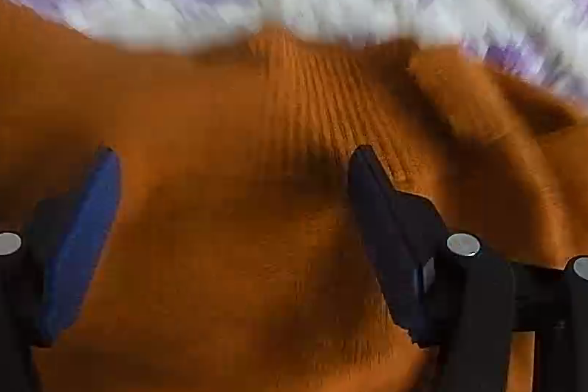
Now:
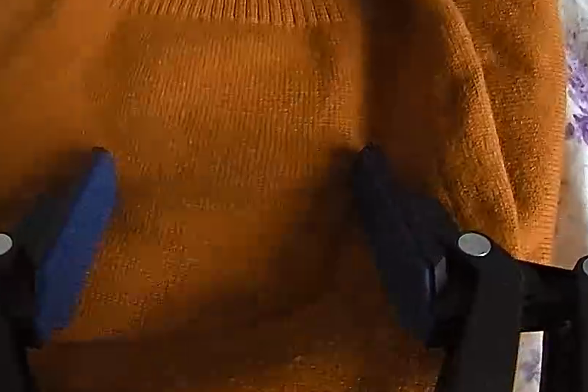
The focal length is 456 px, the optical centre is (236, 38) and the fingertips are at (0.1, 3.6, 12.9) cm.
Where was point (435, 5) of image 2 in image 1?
[514, 159]
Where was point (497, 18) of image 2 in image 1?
[573, 172]
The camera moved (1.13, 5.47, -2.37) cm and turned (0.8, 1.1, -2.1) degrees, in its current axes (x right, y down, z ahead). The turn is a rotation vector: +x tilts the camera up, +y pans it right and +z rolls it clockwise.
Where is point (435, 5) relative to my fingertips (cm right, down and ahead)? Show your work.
Same point in image 1: (514, 159)
Lens distortion: too large to triangulate
Depth by eye ≈ 13.2 cm
Right of the camera ≈ 6.2 cm
Down from the camera ≈ -1.0 cm
Offset = (right, down, depth) - fingertips = (6.2, -1.0, 13.2) - (0.1, 3.6, 12.9) = (6.1, -4.6, 0.3) cm
Is that point where the fingertips would close? no
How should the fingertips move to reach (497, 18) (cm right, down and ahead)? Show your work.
Same point in image 1: (573, 172)
Lens distortion: too large to triangulate
Depth by eye ≈ 13.3 cm
Right of the camera ≈ 8.6 cm
Down from the camera ≈ -0.7 cm
Offset = (right, down, depth) - fingertips = (8.6, -0.7, 13.3) - (0.1, 3.6, 12.9) = (8.5, -4.3, 0.4) cm
Is that point where the fingertips would close? no
